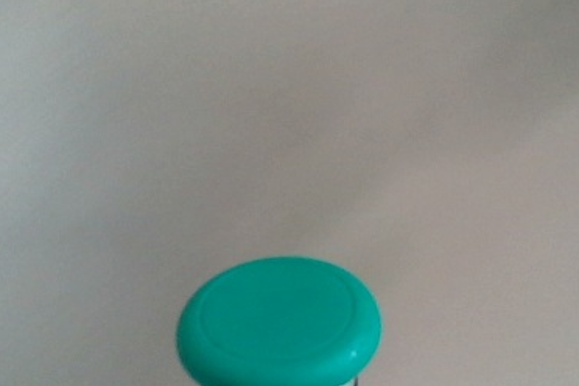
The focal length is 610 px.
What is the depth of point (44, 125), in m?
0.255
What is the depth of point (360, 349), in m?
0.111
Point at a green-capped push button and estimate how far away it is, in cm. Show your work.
Location: (277, 332)
Opposite edges: (178, 331), (380, 331)
Apparent span = 380 - 178 = 202 px
Actual span ≈ 3.9 cm
Depth = focal length · actual span / apparent span = 610 · 3.9 / 202 = 11.8 cm
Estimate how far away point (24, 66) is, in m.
0.242
